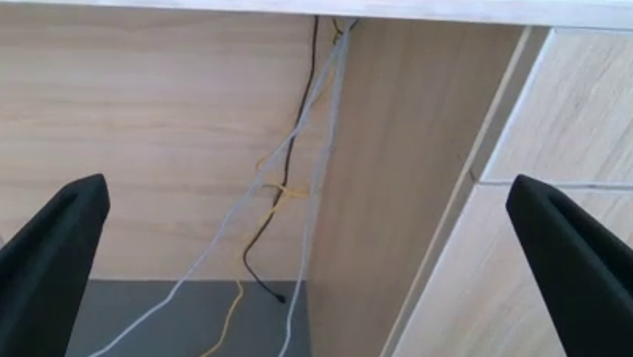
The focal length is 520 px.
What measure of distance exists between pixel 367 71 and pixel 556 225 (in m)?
0.67

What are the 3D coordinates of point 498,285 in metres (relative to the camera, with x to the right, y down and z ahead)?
(0.164, 0.098, 0.488)

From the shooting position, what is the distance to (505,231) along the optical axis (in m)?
0.43

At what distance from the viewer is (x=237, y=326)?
4.028ft

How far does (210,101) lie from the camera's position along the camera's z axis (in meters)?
0.95

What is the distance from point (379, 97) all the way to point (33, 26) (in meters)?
0.57

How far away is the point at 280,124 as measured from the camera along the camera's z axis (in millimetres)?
998

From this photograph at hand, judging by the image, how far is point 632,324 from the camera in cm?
9.1

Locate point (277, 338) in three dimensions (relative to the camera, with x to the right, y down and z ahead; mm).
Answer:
(-93, 378, 1215)

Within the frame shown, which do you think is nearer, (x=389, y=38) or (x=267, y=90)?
(x=389, y=38)

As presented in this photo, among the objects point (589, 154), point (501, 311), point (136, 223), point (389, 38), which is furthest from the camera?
point (136, 223)

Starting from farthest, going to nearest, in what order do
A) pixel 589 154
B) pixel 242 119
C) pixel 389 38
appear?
pixel 242 119 → pixel 389 38 → pixel 589 154

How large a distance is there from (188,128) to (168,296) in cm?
48.5

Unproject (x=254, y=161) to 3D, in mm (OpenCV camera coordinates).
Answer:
(-124, -31, 1054)

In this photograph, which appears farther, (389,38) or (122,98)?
(122,98)

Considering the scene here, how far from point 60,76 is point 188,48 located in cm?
23.4

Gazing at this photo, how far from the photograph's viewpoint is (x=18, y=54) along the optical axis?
2.826ft

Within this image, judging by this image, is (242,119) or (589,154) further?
(242,119)

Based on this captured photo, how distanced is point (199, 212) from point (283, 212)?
0.18 m

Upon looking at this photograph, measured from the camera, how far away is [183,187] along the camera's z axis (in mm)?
1089

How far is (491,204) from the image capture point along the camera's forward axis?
1.342 feet

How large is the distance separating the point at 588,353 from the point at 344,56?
2.646 feet

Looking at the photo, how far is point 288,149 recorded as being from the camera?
1036mm
